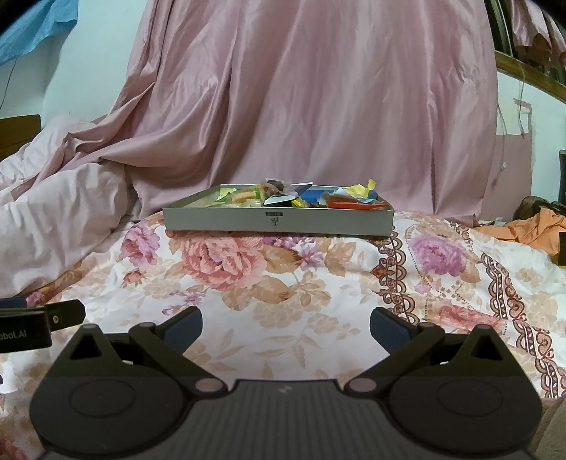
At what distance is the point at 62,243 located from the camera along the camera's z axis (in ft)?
1.055

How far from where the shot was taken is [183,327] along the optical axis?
0.106 metres

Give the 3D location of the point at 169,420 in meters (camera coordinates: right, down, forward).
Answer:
(-0.023, 0.035, 0.040)

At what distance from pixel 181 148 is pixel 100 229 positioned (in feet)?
0.791

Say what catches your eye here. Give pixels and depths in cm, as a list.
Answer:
- pink curtain [318,99]: 56.8 cm
- shallow grey box [279,221]: 34.9 cm
- floral bedspread [301,294]: 33.0 cm

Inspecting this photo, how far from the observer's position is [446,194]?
59.7 cm

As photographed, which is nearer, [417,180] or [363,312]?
[363,312]

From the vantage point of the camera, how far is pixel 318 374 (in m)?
0.218

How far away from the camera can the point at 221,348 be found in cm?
25.0

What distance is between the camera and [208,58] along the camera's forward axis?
0.533 meters

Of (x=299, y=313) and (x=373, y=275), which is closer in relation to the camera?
(x=299, y=313)

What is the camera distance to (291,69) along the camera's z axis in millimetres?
587

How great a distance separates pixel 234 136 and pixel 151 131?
217 millimetres

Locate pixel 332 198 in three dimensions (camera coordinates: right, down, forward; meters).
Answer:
(0.067, -0.068, 0.372)

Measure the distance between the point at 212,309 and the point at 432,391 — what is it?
0.955ft

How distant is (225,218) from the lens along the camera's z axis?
1.172 ft

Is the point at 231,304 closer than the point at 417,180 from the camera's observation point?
Yes

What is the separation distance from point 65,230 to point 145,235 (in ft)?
0.512
